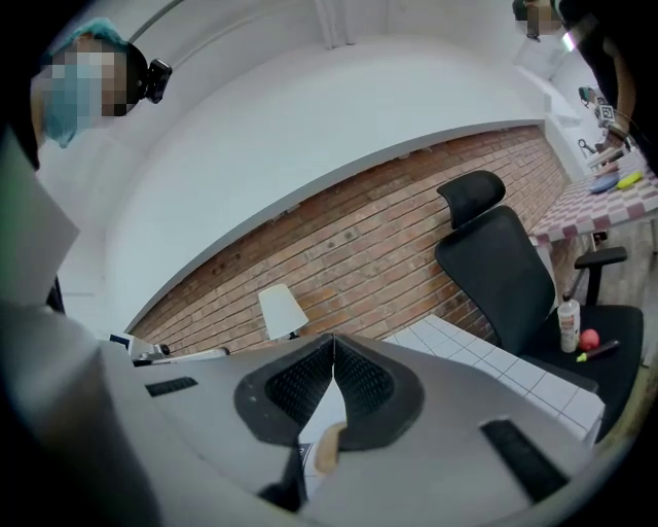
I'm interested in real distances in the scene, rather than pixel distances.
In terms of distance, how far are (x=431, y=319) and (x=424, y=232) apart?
0.367 metres

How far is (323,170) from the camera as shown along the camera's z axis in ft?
1.842

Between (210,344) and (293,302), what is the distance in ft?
2.226

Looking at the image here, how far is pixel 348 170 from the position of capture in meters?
0.592

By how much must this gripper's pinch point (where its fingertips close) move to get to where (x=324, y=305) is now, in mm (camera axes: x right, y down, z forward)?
(-33, 142, 541)

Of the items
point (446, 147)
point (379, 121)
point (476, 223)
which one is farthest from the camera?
point (446, 147)

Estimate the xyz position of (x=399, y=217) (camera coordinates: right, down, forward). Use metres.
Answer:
(0.290, -0.184, 0.645)

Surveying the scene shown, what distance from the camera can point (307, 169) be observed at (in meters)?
0.571

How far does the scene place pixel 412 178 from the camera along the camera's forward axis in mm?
653

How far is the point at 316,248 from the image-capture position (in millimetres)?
677

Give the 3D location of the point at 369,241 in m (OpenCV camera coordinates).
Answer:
(0.153, -0.077, 0.651)

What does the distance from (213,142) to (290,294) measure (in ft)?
3.449

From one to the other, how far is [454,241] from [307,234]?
61.0 centimetres

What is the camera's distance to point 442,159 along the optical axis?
25.26 inches

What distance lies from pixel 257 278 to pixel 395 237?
65.9 centimetres

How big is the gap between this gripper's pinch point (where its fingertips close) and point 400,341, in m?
0.522

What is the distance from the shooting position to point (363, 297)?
630mm

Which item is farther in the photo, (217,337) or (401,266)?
(217,337)

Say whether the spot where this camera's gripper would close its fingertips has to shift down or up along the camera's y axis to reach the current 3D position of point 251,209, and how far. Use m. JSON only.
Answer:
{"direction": "up", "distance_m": 0.260}

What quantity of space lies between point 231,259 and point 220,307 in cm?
26.8

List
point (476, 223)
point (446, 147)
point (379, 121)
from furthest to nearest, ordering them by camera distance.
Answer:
point (446, 147), point (379, 121), point (476, 223)

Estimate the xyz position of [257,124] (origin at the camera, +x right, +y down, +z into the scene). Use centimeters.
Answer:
(-42.2, -75.2, 65.0)

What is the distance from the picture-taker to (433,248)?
61.2cm

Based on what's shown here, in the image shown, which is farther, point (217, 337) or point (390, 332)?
point (217, 337)

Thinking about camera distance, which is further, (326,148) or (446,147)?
(446,147)

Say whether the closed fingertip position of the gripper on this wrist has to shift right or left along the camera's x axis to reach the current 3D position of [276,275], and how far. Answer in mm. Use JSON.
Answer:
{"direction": "left", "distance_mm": 258}

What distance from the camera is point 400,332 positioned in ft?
1.819
